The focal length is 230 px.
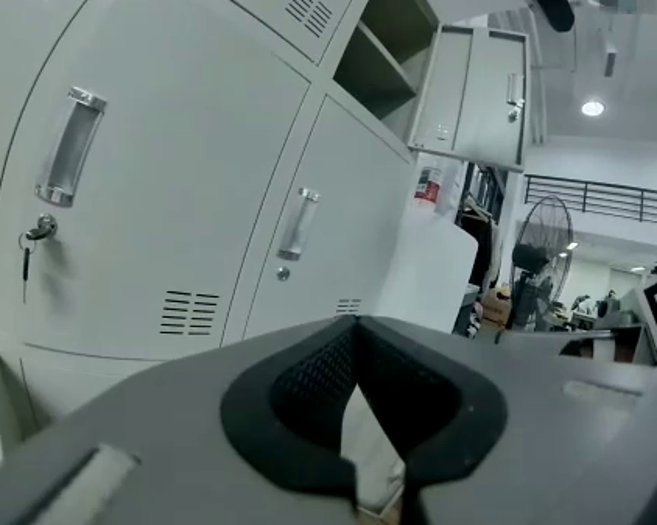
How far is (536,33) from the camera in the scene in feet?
5.38

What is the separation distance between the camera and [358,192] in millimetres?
390

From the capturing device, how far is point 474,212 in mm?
1747

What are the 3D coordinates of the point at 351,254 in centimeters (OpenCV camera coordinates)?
(4.1, -1.4, 43.0)

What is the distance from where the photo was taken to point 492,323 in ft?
11.32

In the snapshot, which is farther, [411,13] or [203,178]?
[411,13]

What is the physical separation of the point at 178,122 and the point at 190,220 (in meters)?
0.10

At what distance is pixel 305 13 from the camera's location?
0.685ft

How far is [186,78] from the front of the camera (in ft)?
0.58

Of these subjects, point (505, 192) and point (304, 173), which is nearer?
point (304, 173)

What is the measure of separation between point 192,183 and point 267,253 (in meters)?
0.13

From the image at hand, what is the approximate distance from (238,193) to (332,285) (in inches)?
9.04

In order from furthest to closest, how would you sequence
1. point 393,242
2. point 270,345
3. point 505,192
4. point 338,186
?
point 505,192
point 393,242
point 338,186
point 270,345

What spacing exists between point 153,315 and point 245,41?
334mm

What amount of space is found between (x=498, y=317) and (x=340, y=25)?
176.93 inches

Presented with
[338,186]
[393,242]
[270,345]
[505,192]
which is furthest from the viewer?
[505,192]

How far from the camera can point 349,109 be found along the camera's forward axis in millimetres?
314

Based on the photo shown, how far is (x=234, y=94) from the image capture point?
213 millimetres

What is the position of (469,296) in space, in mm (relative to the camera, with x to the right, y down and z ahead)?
(839, 237, 1299)

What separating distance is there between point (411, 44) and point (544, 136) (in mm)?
6720

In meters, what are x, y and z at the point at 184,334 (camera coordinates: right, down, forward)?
(-0.180, 0.096, 0.281)

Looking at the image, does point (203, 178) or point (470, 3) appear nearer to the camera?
point (203, 178)

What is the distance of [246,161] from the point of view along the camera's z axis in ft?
0.84
